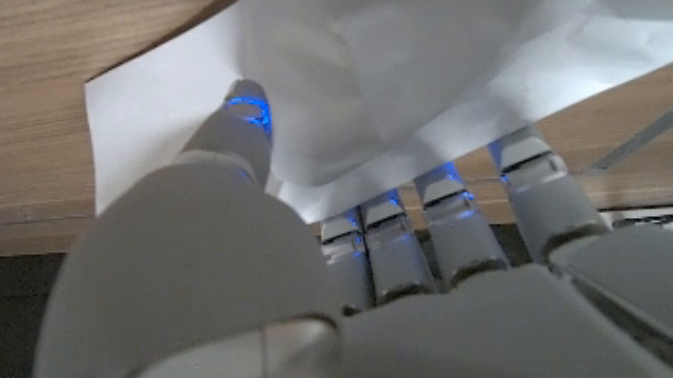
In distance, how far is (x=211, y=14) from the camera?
163 millimetres

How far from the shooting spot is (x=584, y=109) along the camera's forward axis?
0.282m

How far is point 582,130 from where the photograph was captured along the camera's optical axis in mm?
318

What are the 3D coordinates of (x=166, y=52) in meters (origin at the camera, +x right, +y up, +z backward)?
(-0.074, 0.054, -0.175)

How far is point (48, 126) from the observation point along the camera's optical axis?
24.9 centimetres

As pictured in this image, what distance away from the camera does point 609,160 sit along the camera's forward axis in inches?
15.25

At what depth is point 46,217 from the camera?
0.494 m

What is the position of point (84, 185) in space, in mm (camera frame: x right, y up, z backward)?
(-236, 4, -371)

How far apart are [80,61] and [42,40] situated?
0.061 feet

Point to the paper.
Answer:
(500, 18)

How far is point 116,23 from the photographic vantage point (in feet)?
0.536

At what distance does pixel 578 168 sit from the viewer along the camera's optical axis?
40.7 centimetres
